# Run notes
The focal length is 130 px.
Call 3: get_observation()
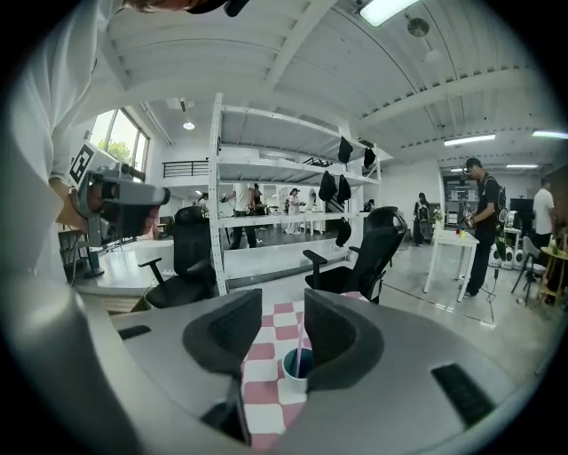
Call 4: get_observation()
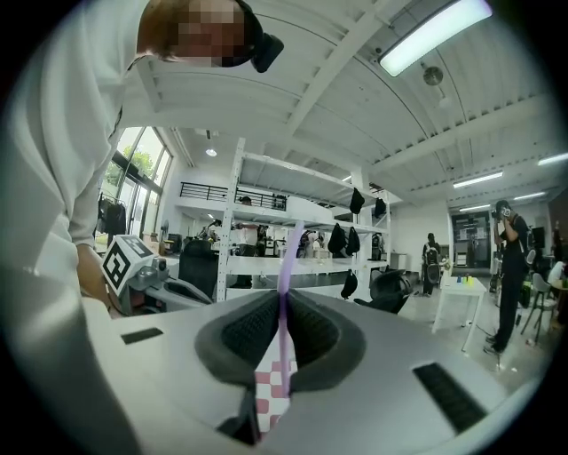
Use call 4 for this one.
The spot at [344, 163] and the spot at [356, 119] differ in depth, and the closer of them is the spot at [356, 119].
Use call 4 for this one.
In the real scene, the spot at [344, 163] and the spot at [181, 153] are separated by 7.29 metres, point to point.
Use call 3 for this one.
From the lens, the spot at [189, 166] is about 5.54 metres away.
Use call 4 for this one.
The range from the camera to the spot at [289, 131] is 1.64 metres.
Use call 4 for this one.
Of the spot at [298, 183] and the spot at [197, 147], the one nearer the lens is the spot at [298, 183].
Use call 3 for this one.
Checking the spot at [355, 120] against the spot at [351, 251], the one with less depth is the spot at [351, 251].
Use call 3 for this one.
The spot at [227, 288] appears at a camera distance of 1.40 metres.
